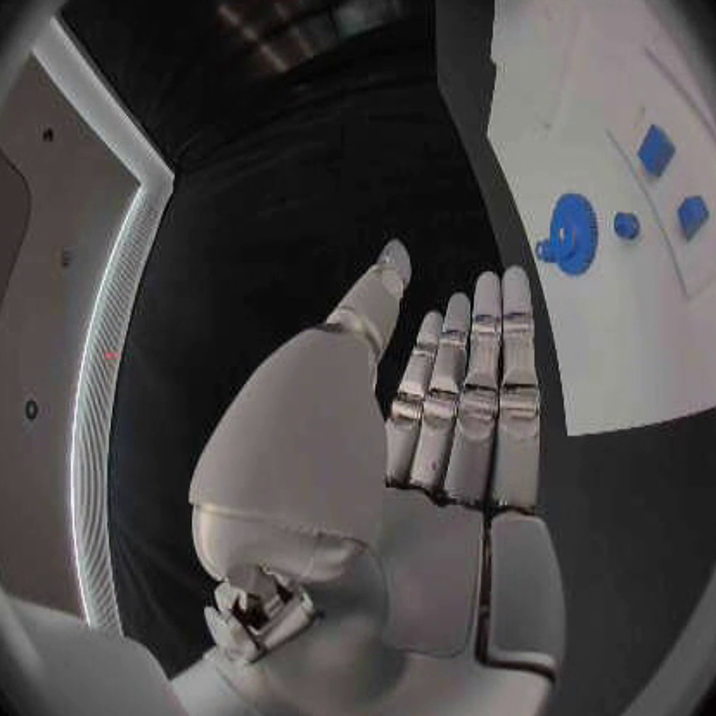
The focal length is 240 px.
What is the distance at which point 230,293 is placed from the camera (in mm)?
907

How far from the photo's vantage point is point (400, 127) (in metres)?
0.875

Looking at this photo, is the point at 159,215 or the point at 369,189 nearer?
the point at 369,189

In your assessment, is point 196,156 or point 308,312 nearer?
point 308,312

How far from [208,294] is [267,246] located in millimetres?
339

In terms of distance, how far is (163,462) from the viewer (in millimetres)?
836

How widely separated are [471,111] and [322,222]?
643 mm

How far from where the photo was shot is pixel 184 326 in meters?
0.945

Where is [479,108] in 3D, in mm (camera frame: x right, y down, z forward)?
(222, -363, 299)

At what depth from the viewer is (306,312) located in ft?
2.655

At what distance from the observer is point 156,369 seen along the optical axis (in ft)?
3.098

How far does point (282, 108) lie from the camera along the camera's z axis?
1047 mm

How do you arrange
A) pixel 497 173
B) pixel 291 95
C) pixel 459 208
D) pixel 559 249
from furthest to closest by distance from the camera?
pixel 291 95 → pixel 459 208 → pixel 497 173 → pixel 559 249

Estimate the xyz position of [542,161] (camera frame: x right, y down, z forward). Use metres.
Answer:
(0.201, -0.170, 0.174)

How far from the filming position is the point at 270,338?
82.3 cm

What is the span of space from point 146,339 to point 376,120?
5.033 feet

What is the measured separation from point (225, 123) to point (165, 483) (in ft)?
5.637

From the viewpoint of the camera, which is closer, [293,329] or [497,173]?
[497,173]

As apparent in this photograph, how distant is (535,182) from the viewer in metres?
0.199

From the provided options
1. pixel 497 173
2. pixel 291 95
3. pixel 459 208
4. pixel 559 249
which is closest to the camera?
pixel 559 249

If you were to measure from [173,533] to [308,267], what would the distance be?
3.684 feet

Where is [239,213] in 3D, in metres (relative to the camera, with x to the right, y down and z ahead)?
(-0.585, -0.567, 0.991)

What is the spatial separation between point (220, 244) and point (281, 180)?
38.4 centimetres
